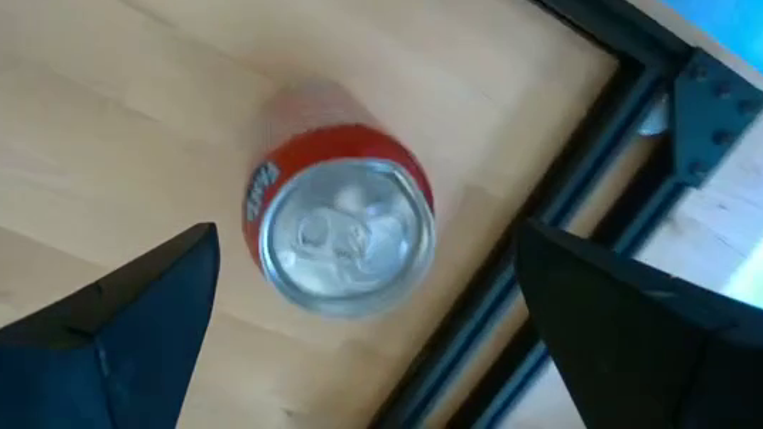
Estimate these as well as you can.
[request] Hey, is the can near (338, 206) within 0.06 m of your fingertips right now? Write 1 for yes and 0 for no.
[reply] 1
